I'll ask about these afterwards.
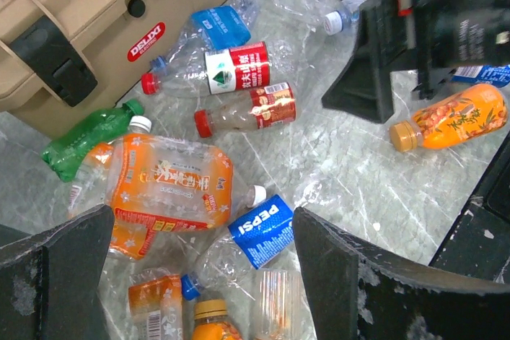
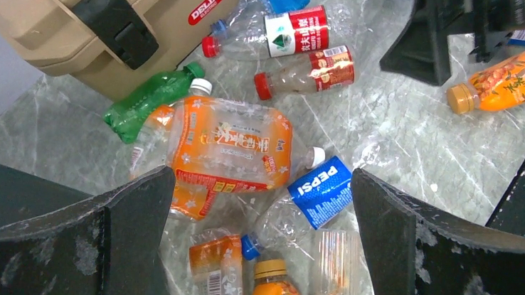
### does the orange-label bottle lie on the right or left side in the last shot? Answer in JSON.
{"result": "right"}

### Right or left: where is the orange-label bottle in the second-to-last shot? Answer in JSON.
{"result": "right"}

